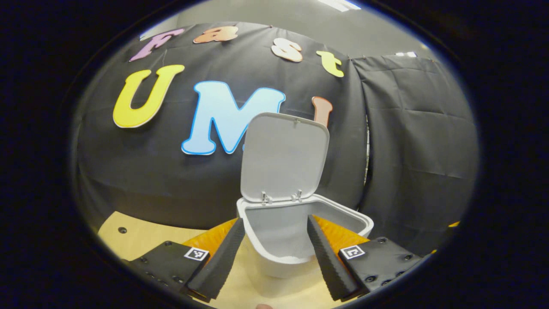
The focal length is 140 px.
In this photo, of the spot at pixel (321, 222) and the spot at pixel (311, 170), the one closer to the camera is the spot at pixel (321, 222).
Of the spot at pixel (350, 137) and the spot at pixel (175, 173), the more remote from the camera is the spot at pixel (350, 137).
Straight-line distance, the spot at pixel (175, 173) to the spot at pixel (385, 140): 115.0 centimeters.
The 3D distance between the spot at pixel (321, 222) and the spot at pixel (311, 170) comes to 21.8 centimeters.
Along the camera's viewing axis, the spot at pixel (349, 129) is 76.1 centimeters out.
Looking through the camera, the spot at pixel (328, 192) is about 72.8 centimeters away.
